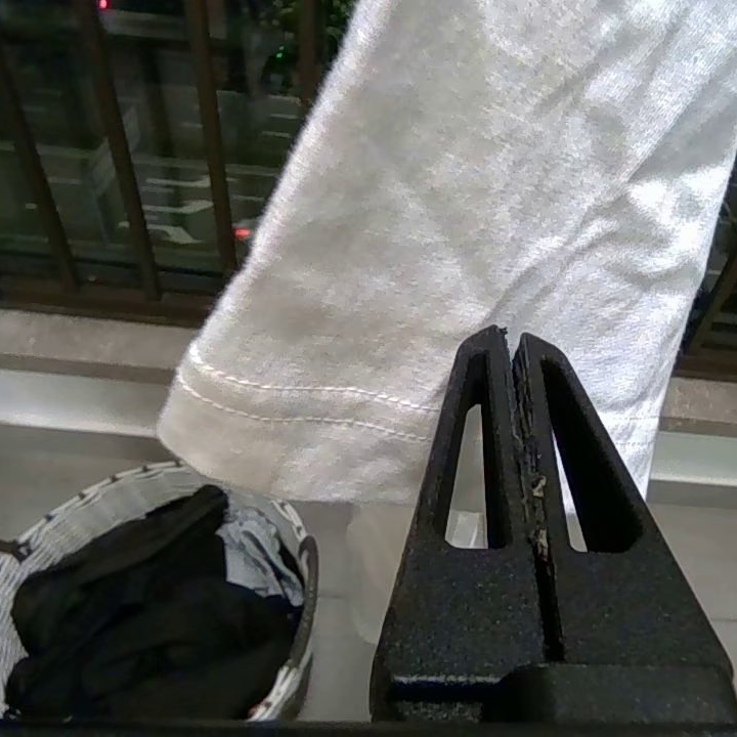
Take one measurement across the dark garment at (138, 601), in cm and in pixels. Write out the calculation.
True size ~ 30.0 cm
Edge pixels: (14, 601), (287, 601)
Size in pixels = 287 - 14 = 273 px
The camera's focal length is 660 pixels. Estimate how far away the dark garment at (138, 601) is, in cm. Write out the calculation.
Depth = focal length * true size / size in pixels = 660 * 30.0 / 273 = 72.5 cm
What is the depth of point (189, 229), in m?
0.99
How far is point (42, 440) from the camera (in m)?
1.18
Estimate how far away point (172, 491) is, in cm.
85.6
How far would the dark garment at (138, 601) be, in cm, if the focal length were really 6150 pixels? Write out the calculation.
Depth = focal length * true size / size in pixels = 6150 * 30.0 / 273 = 675.8 cm
